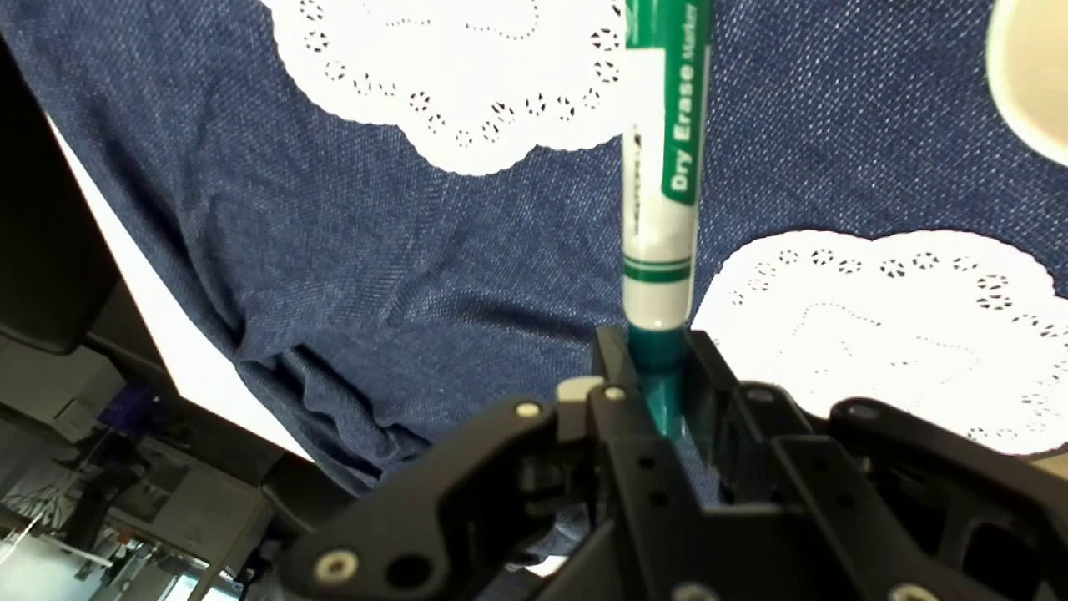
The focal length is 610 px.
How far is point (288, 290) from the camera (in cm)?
58.3
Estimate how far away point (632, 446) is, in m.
0.102
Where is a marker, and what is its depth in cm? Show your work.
Position in the image: (659, 192)
Endpoints: (621, 218), (696, 220)
Size in pixels = sqrt((696 - 621)^2 + (220 - 218)^2) = 75 px
Physical size: about 1.8 cm
Depth = focal length * physical size / size in pixels = 610 * 1.8 / 75 = 14.6 cm
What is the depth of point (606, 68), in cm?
29.4
